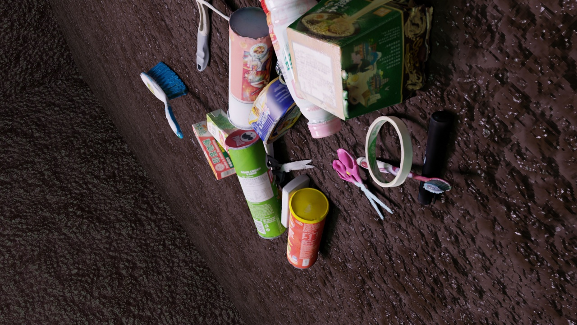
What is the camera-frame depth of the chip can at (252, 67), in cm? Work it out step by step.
Edges: (250, 6), (250, 129)
Actual size parallel to the image plane ≈ 20.0 cm
Size in pixels = 129 - 6 = 123 px
Focal length ≈ 410 px
Depth = focal length · actual size / size in pixels = 410 · 20.0 / 123 = 66.7 cm
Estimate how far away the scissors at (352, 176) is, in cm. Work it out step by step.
Edges: (337, 155), (383, 217)
Actual size parallel to the image plane ≈ 11.5 cm
Size in pixels = √((383 - 337)² + (217 - 155)²) = 77 px
Depth = focal length · actual size / size in pixels = 410 · 11.5 / 77 = 61.2 cm
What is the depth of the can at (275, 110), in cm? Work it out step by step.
Edges: (253, 128), (291, 96)
Actual size parallel to the image plane ≈ 8.0 cm
Size in pixels = √((291 - 253)² + (128 - 96)²) = 50 px
Depth = focal length · actual size / size in pixels = 410 · 8.0 / 50 = 65.6 cm
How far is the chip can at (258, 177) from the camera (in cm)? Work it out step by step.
Edges: (238, 129), (278, 237)
Actual size parallel to the image plane ≈ 22.9 cm
Size in pixels = √((278 - 238)² + (237 - 129)²) = 115 px
Depth = focal length · actual size / size in pixels = 410 · 22.9 / 115 = 81.6 cm
